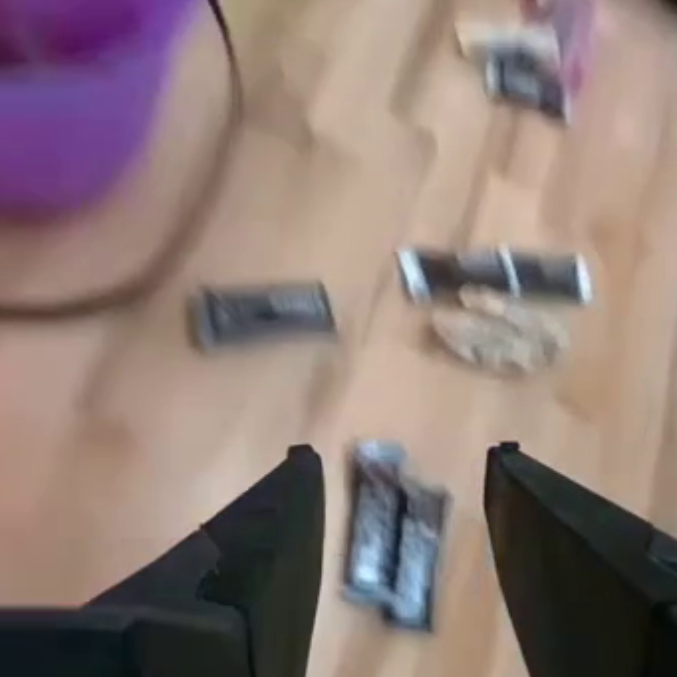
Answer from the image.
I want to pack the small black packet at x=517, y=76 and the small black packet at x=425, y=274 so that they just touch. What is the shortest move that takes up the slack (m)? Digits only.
0.118
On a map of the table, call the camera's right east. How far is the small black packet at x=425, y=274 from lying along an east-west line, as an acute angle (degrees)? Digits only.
8
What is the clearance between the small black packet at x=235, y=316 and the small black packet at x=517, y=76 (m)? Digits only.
0.223
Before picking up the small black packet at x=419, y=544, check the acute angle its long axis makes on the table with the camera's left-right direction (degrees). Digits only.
79
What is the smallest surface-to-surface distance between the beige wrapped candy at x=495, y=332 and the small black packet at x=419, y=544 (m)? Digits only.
0.082
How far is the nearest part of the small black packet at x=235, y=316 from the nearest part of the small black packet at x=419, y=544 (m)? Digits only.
0.093
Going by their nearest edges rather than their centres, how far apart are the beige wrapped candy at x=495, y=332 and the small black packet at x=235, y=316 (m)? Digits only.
0.063
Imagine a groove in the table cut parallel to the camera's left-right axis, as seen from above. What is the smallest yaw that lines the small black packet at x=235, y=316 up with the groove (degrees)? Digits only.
12
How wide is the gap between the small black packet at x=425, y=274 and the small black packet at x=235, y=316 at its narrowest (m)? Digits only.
0.057
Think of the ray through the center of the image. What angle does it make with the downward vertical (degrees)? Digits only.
27
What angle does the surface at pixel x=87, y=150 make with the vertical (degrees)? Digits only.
8
